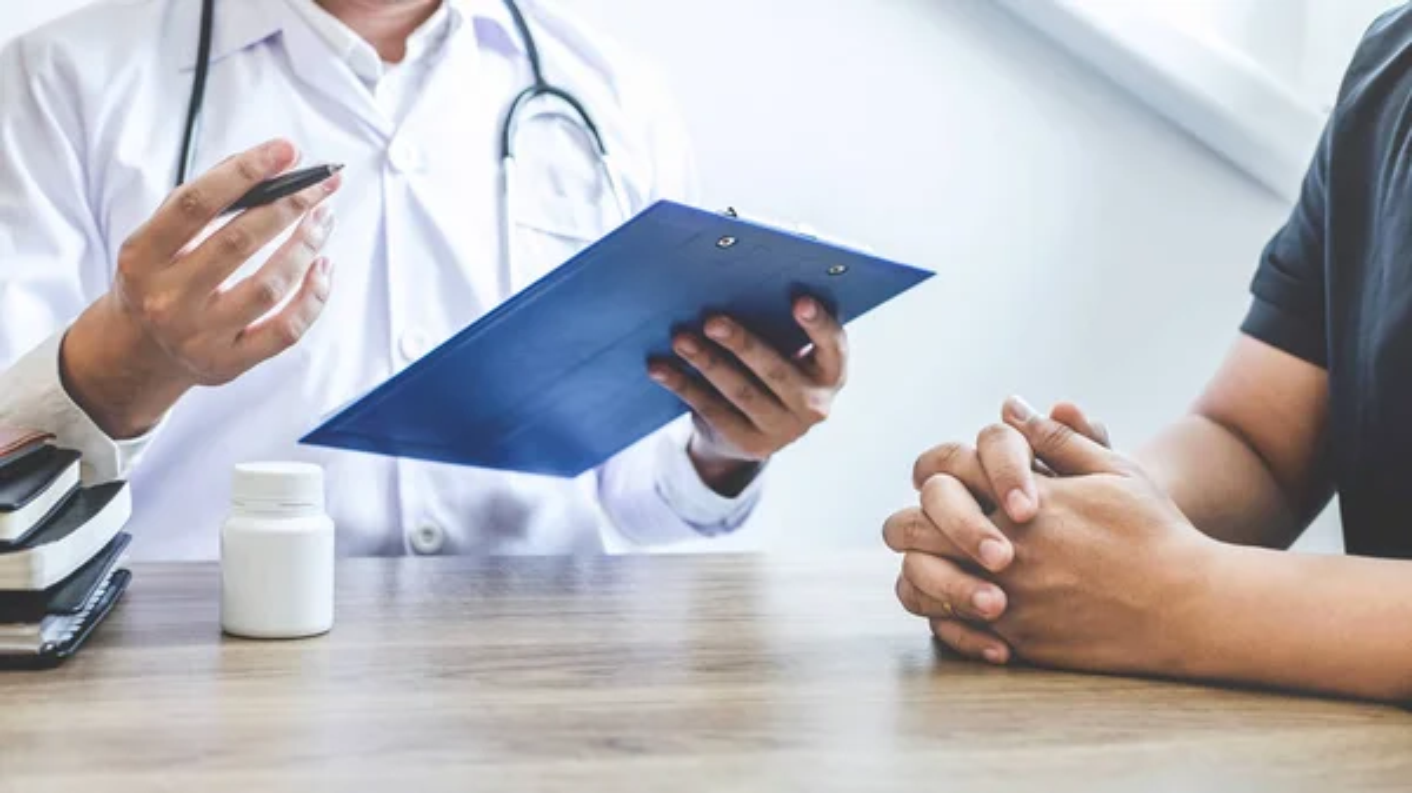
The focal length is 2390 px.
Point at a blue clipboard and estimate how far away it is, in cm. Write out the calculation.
Location: (603, 342)
Endpoints: (302, 441), (928, 271)
Span in the image = sqrt((928 - 302)^2 + (441 - 271)^2) = 649 px
Physical span: about 35.6 cm
Depth = focal length * physical span / span in the image = 2390 * 35.6 / 649 = 131.1 cm
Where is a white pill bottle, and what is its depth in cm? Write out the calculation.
Location: (276, 554)
Endpoints: (276, 636), (278, 464)
Span in the image = sqrt((278 - 276)^2 + (636 - 464)^2) = 172 px
Physical span: about 8.4 cm
Depth = focal length * physical span / span in the image = 2390 * 8.4 / 172 = 116.7 cm
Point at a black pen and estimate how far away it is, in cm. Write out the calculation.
Location: (283, 187)
Endpoints: (224, 212), (342, 165)
Span in the image = sqrt((342 - 224)^2 + (212 - 165)^2) = 127 px
Physical span: about 6.3 cm
Depth = focal length * physical span / span in the image = 2390 * 6.3 / 127 = 118.6 cm
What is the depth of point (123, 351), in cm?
127.1
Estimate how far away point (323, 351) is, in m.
1.554
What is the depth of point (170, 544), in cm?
154.5
